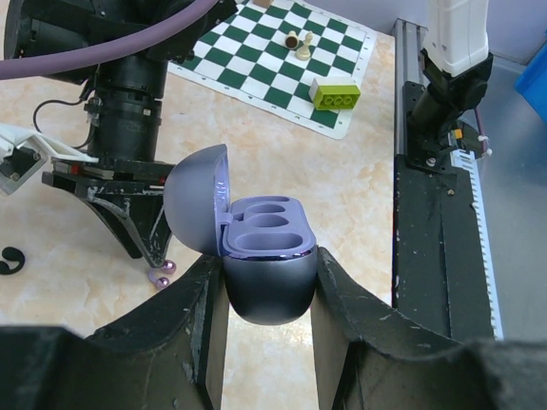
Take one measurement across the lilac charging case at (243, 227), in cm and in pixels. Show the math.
Physical span ≈ 5.6 cm
Edges: (186, 157), (308, 306)
Span in pixels = √((308 − 186)² + (306 − 157)²) = 193 px
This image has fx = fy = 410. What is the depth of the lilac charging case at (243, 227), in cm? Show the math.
Distance from the camera = focal length × physical span / span in pixels = 410 × 5.6 / 193 = 11.9 cm
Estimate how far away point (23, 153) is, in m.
0.277
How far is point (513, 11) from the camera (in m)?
0.782
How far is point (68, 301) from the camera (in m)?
0.382
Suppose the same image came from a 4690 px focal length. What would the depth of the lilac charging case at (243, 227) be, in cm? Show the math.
Distance from the camera = focal length × physical span / span in pixels = 4690 × 5.6 / 193 = 136.1 cm
